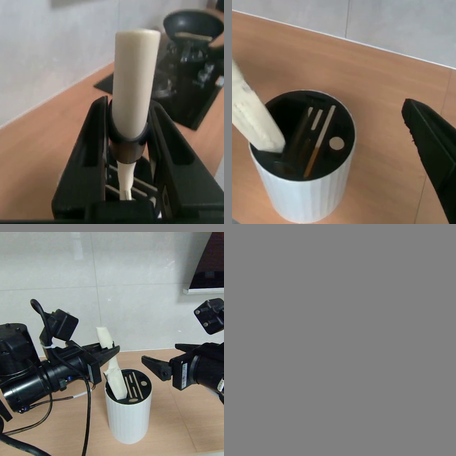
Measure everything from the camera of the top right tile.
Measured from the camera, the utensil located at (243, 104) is 0.25 m away.
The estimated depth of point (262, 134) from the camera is 0.28 m.
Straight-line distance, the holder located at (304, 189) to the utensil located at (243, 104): 0.15 m.
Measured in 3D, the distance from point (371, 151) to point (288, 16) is 0.52 m.
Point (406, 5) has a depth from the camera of 0.60 m.
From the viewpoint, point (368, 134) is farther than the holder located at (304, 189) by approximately 0.26 m.
